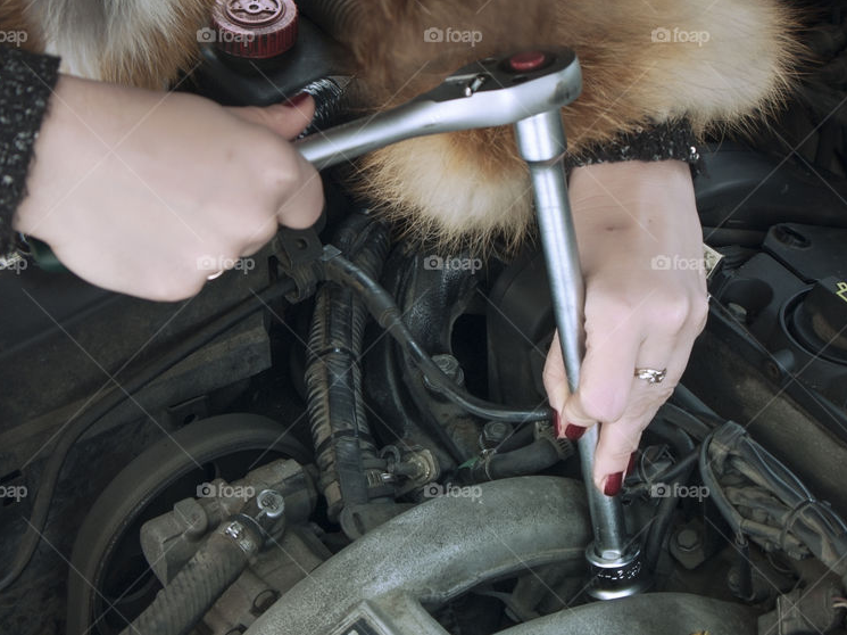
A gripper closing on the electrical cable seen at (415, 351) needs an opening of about 0.9 cm.
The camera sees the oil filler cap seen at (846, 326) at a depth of 88.6 cm.
